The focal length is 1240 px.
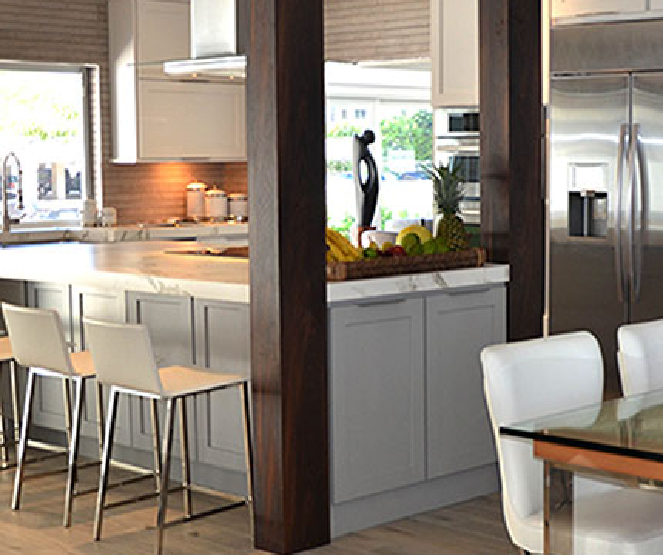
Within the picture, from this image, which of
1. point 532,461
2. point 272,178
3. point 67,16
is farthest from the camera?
point 67,16

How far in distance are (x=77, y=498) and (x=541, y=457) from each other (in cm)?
297

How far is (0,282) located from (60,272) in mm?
851

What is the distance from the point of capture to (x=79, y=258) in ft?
19.5

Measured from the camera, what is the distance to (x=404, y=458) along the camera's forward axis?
16.5 feet

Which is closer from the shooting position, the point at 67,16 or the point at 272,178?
the point at 272,178

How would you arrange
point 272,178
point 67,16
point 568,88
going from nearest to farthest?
point 272,178 < point 568,88 < point 67,16

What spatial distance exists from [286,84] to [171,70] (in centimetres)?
141

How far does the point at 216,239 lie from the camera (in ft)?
28.5

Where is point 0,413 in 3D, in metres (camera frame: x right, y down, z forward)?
(-1.67, 0.69, 6.22)

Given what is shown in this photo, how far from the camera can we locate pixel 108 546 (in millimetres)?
4668

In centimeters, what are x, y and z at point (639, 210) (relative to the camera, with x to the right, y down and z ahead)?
(167, -37, 685)

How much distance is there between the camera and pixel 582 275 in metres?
7.10

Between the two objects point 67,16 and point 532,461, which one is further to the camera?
point 67,16

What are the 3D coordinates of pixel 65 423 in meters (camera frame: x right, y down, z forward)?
(-1.27, 0.70, 5.91)

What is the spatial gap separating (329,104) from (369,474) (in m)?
5.96

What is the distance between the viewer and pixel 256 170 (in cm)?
456

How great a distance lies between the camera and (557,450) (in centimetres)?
286

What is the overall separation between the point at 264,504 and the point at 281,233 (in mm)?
1019

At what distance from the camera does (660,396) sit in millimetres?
3370

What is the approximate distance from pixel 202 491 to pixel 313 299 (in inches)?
45.7

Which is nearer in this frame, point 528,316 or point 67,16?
point 528,316

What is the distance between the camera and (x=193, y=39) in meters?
5.67
